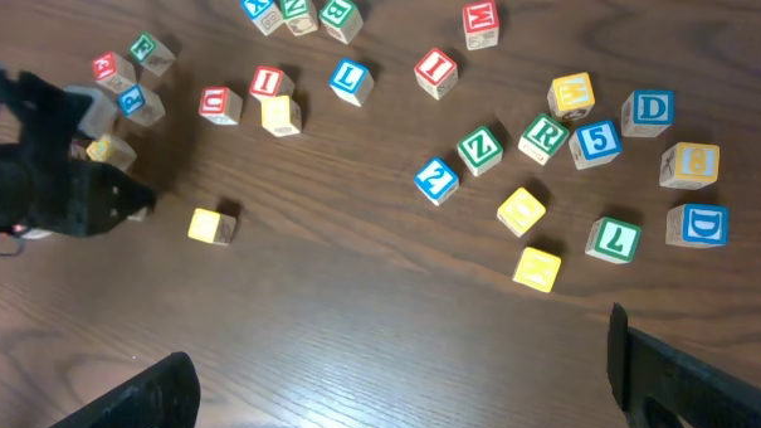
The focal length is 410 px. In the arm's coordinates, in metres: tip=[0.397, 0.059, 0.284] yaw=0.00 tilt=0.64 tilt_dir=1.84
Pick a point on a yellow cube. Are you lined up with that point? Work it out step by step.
Yellow cube: pixel (537, 268)
Where the gripper would land if lowered vertically: (452, 321)
Offset right in the picture ~ 0.073 m
Offset up in the picture ~ 0.046 m
Picture right, in the arm's axes = (cos(yaw), sin(yaw)) = (cos(0.00), sin(0.00)) = (1.000, 0.000)
Picture up, in the arm's axes = (-sin(yaw), cos(yaw)) = (0.000, 1.000)
Move = offset right * picture right + offset up * picture up = 0.073 * (1.000, 0.000) + 0.046 * (0.000, 1.000) = (0.073, 0.046) m
Target = tip + move = (0.397, 0.059) + (0.073, 0.046) = (0.470, 0.105) m
Length of the move = sqrt(0.073**2 + 0.046**2) = 0.086 m
Lined up (within 0.02 m)? 0.086 >= 0.02, so no
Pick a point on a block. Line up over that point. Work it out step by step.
Block: pixel (688, 170)
Where the gripper would land if lowered vertically: (452, 321)
Offset right in the picture ~ 0.194 m
Offset up in the picture ~ 0.123 m
Picture right, in the arm's axes = (cos(yaw), sin(yaw)) = (cos(0.00), sin(0.00)) = (1.000, 0.000)
Picture up, in the arm's axes = (-sin(yaw), cos(yaw)) = (0.000, 1.000)
Move = offset right * picture right + offset up * picture up = 0.194 * (1.000, 0.000) + 0.123 * (0.000, 1.000) = (0.194, 0.123) m
Target = tip + move = (0.397, 0.059) + (0.194, 0.123) = (0.591, 0.182) m
Length of the move = sqrt(0.194**2 + 0.123**2) = 0.230 m
Lined up already (within 0.02 m)? 0.230 >= 0.02, so no
